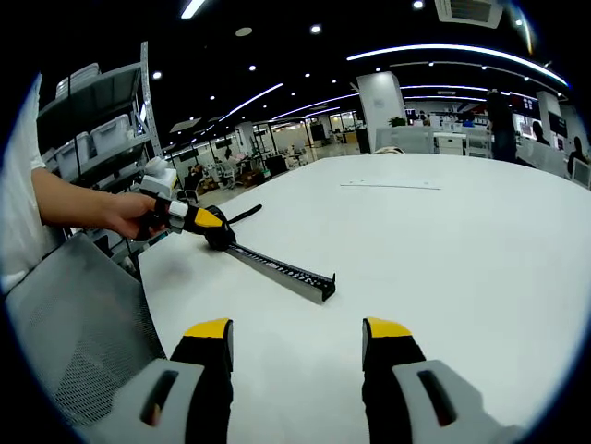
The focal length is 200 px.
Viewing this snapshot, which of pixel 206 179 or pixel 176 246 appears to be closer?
pixel 176 246

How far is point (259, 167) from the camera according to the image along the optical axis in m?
5.128

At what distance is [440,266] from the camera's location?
191 millimetres

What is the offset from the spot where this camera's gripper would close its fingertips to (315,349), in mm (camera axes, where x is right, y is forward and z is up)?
(11, 26, -45)

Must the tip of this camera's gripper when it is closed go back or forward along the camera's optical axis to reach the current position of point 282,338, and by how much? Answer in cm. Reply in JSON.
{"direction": "forward", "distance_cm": 4.5}

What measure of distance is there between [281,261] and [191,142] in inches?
253.23

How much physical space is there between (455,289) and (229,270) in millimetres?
320

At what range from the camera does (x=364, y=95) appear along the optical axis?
13.587 ft

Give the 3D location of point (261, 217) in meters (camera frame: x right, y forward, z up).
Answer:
(-0.092, 0.485, 0.030)

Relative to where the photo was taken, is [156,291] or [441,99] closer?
[156,291]

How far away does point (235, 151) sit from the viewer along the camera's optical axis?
18.201 ft

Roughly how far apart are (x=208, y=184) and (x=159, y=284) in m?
5.792

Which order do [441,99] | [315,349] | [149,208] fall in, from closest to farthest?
[315,349] < [149,208] < [441,99]

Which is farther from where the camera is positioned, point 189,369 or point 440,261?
point 440,261

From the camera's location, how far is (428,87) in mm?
3989

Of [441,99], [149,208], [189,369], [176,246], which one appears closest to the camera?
[189,369]

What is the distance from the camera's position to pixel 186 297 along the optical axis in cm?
25.8

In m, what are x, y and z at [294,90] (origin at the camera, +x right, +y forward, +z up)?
(-0.122, 4.656, 4.056)

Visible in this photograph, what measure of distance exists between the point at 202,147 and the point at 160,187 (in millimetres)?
6176

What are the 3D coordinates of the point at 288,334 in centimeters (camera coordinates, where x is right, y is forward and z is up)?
(-1.0, 17.3, -10.3)

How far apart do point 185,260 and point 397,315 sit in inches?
16.15

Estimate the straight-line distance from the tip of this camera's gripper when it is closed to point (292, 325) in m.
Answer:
0.068

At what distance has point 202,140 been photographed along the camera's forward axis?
517.8cm

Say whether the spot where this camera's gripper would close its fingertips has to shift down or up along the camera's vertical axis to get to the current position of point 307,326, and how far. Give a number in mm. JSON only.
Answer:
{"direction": "down", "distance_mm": 34}

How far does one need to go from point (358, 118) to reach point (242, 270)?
6170 millimetres

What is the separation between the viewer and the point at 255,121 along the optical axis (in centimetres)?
542.2

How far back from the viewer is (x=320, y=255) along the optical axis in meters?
0.281
